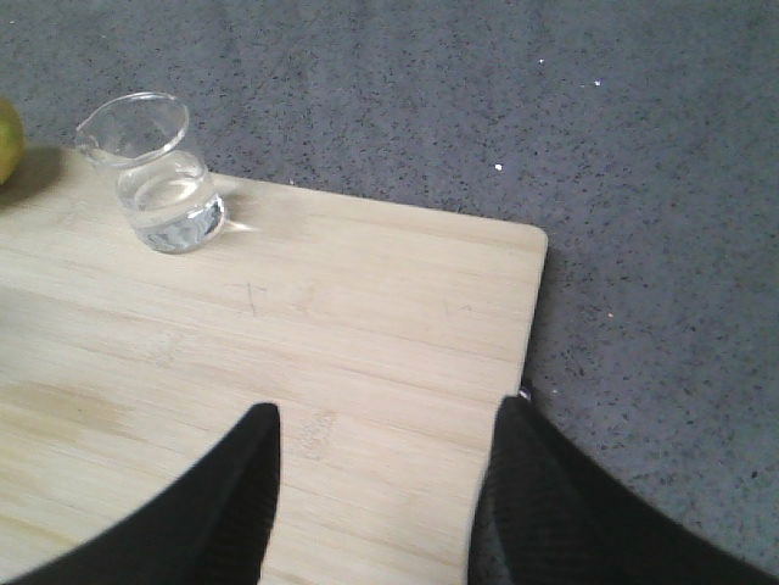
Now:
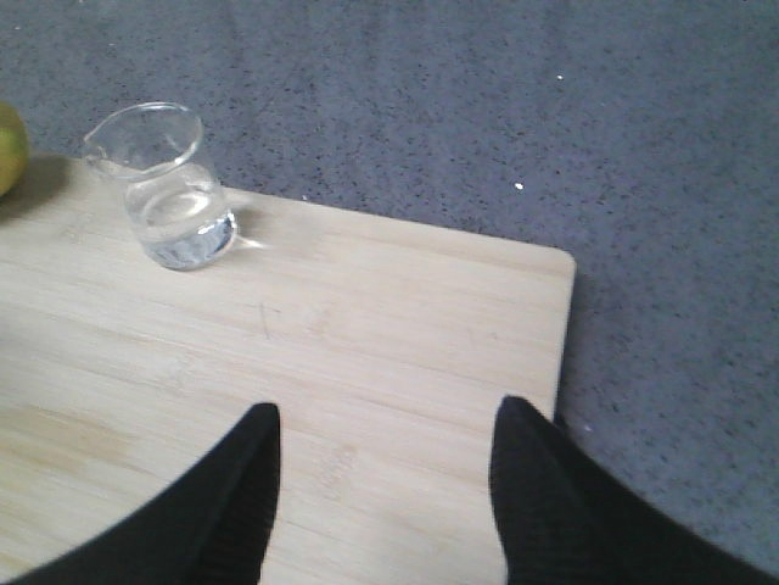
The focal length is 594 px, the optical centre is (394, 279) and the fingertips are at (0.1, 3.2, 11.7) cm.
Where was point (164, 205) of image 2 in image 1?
[154, 191]
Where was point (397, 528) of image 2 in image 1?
[372, 482]
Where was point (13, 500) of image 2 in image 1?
[14, 467]
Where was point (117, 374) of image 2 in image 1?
[111, 351]
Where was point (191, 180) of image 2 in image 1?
[180, 167]
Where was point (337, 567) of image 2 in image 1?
[315, 518]
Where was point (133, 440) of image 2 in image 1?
[127, 411]
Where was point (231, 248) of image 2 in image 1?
[220, 231]
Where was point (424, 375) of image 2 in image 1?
[401, 346]
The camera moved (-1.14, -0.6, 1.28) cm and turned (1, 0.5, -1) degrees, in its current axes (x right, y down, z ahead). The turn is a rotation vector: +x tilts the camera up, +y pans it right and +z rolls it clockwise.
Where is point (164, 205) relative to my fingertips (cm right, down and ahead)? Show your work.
In image 1: (154, 191)
Lens distortion: small, but the shift is too small to rely on once the turn is undone
Depth by eye: about 25.3 cm
Right of the camera = (x - centre x) * depth / focal length = (164 - 394) * 25.3 / 594 = -9.8 cm
Down from the camera = (y - centre y) * depth / focal length = (205 - 279) * 25.3 / 594 = -3.2 cm
From the fingertips = (right, down, depth) - fingertips = (-9.8, -3.2, 25.3) - (0.1, 3.2, 11.7) = (-9.9, -6.4, 13.6) cm
If I closed now, would that point be between the fingertips? no
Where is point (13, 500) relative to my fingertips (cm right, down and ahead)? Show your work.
In image 1: (14, 467)
Lens distortion: small
Without the rotation = (14, 467) rotated by (-1, -0.5, 1) degrees = (1, 473)
Shift in y = 473 - 500 = -27 px
Pixels from centre = 473 - 279 = 194 px
Depth = (focal length * move down - pixels from centre * move ahead) / shift = (594 * (-0.6) - 194 * 1.28) / (-27) = (-356.4 - 248.32) / (-27) = -604.72 / (-27) = 22.4 cm
Right of the camera: about -14.2 cm
Down from the camera: about 8.2 cm
From the fingertips = (right, down, depth) - fingertips = (-14.2, 8.2, 22.4) - (0.1, 3.2, 11.7) = (-14.3, 5.0, 10.7) cm
If I closed now, would that point be between the fingertips? no
